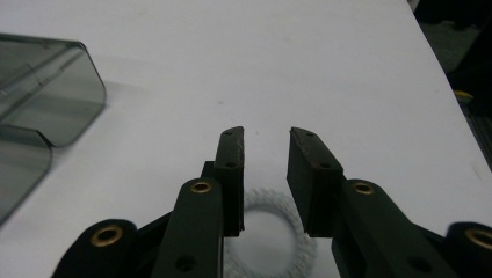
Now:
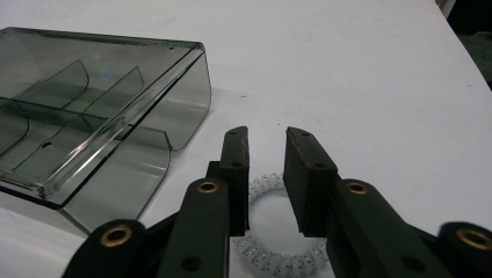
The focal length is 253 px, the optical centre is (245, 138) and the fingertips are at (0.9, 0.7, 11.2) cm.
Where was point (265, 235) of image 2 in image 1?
[245, 255]
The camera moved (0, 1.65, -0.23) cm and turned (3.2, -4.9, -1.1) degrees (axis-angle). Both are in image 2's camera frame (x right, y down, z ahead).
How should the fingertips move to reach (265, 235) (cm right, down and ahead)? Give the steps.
Same point in image 1: (245, 255)
Lens distortion: small
Without the rotation = (245, 255) rotated by (-3.2, 4.9, 1.1) degrees = (265, 273)
Shift in y = 273 - 235 = 38 px
Pixels from centre = 273 - 138 = 135 px
Depth = (focal length · move down - pixels from centre · move ahead) / shift = (253 · 1.65 - 135 · (-0.23)) / 38 = (417.45 - (-31.05)) / 38 = 448.5 / 38 = 11.8 cm
Right of the camera = (x - centre x) · depth / focal length = (265 - 245) · 11.8 / 253 = 0.9 cm
Down from the camera = (y - centre y) · depth / focal length = (235 - 138) · 11.8 / 253 = 4.5 cm
Offset = (right, down, depth) - fingertips = (0.9, 4.5, 11.8) - (0.9, 0.7, 11.2) = (0.0, 3.8, 0.6) cm
Between the fingers? no
